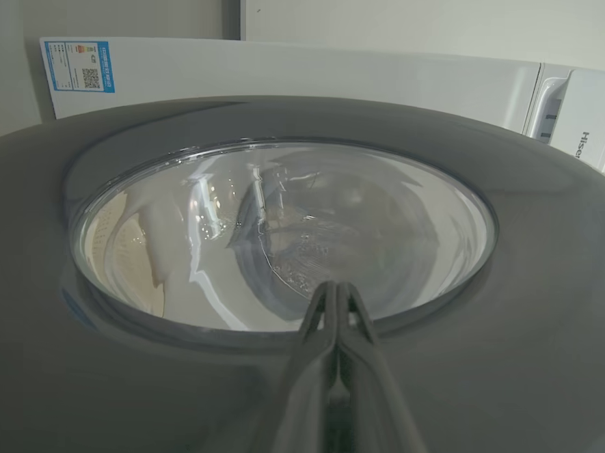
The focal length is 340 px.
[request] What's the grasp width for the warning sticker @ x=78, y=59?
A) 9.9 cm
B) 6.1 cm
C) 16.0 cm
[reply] B)
